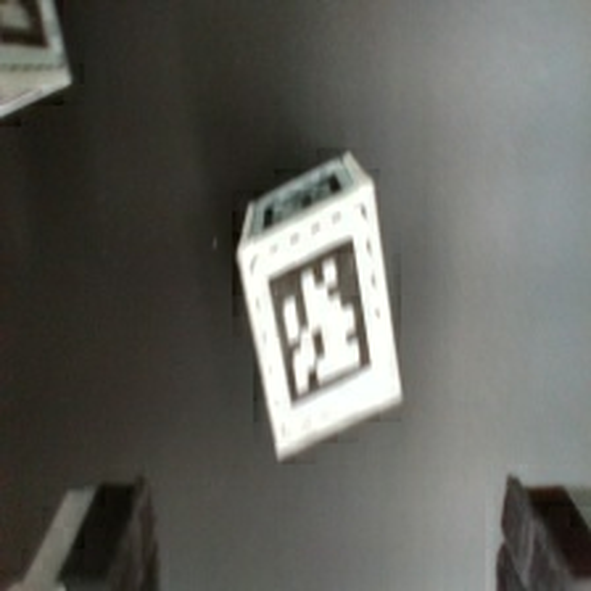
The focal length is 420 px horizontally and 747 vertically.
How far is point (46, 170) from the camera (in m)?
0.12
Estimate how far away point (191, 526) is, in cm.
13.7
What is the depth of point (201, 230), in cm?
12.1
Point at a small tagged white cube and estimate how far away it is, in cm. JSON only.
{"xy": [310, 259], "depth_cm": 9.3}
